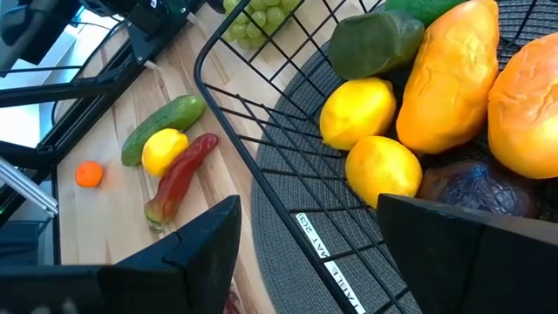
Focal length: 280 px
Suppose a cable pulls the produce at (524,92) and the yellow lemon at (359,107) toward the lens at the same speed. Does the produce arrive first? Yes.
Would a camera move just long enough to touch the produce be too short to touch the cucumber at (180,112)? Yes.
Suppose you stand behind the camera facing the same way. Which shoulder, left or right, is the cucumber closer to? Left.
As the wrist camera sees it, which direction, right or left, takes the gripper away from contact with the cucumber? Right.
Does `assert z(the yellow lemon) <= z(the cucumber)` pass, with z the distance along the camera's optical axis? Yes.
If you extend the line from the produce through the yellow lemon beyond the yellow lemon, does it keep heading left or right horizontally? Left.
